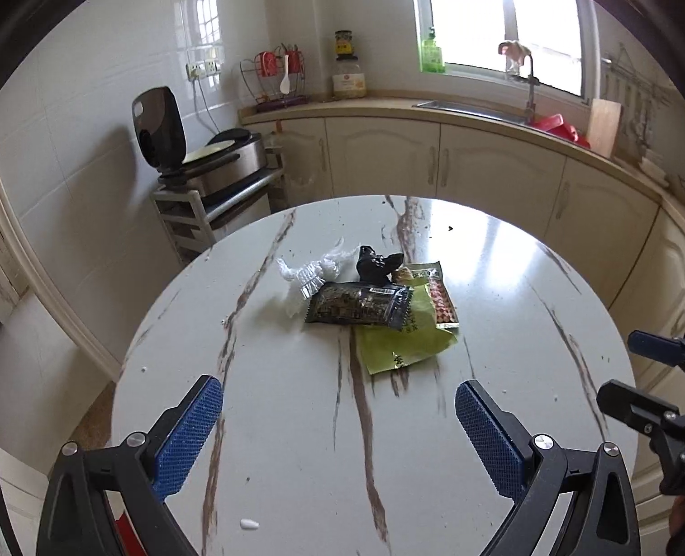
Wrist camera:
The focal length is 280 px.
By my estimate, the spot at pixel 446,208 is 47 centimeters from the camera.
From where the picture was taken, the green wrapper near 400,341 is about 25 centimeters away.
Comparing the white round table near 495,301 and the spot at pixel 321,436, the smaller distance from the camera belongs to the spot at pixel 321,436.
Along the camera's viewing axis, the black packet near 359,305 is 27 centimeters out.
Comparing the spot at pixel 469,507 and the spot at pixel 116,263, the more distant object is the spot at pixel 116,263.
From the viewpoint of this photo, the spot at pixel 124,382 is 24 centimeters away.
